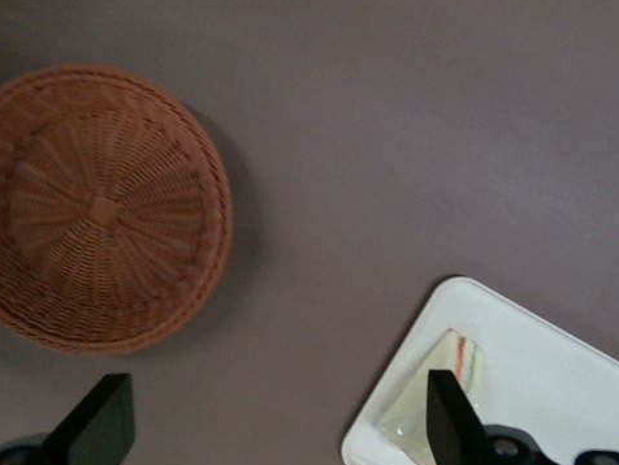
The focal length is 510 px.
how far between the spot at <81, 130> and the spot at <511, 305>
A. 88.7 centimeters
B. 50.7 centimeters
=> B
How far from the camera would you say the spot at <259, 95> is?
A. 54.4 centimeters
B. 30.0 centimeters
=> A
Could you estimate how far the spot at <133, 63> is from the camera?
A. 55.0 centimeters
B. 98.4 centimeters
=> A
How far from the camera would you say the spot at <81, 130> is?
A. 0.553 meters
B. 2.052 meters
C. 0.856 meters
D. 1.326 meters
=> A
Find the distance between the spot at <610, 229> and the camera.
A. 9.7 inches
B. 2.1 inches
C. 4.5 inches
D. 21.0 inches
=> D
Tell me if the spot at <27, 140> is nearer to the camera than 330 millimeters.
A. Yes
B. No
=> B
